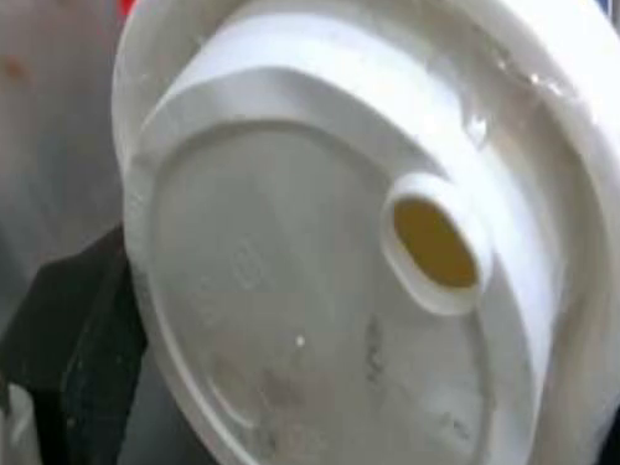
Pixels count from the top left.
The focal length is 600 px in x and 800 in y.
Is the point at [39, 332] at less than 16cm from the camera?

Yes

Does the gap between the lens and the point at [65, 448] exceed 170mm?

No

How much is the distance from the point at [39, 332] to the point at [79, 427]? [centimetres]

1.4cm

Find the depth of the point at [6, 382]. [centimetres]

8.5cm

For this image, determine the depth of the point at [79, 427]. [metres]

0.088m

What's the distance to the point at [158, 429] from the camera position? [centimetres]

18.0cm

